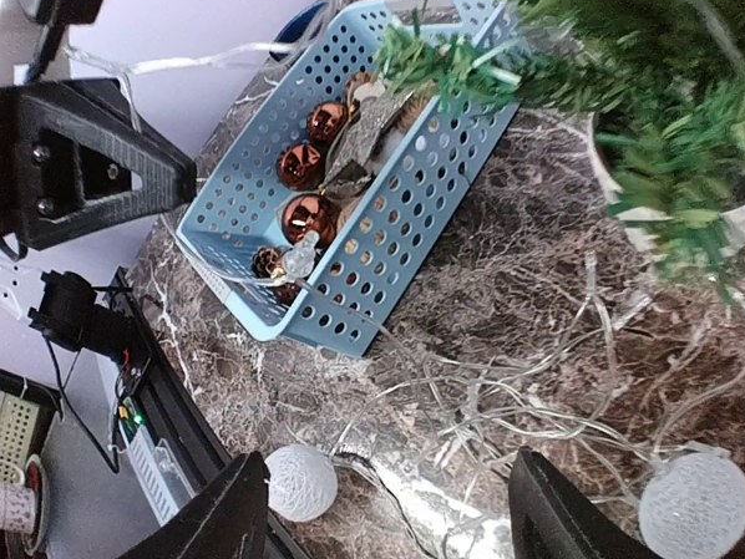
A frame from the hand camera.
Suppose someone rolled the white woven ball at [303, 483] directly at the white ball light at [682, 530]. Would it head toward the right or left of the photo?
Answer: right
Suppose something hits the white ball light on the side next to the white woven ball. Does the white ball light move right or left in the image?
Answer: right
